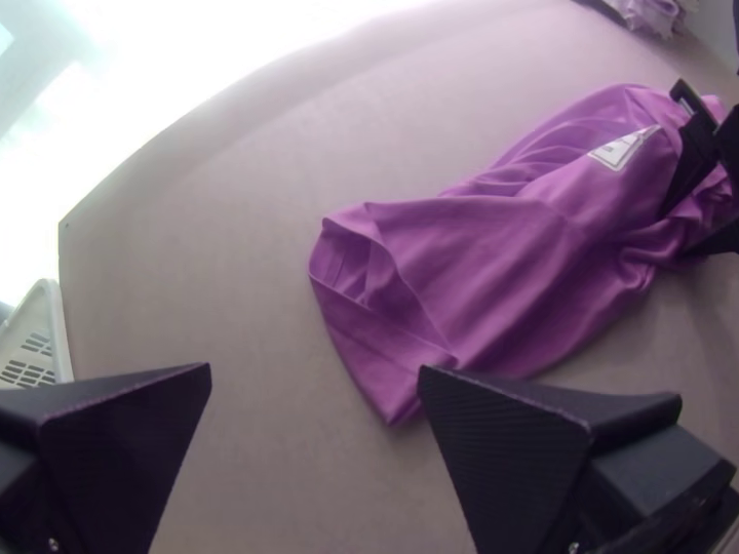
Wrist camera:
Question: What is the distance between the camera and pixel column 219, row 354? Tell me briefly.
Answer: 9.8 in.

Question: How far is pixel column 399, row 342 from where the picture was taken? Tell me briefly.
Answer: Maybe 9.0 in.

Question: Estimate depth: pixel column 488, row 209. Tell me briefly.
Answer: 9.3 in or so.

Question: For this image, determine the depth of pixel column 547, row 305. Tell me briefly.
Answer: About 8.4 in from the camera.

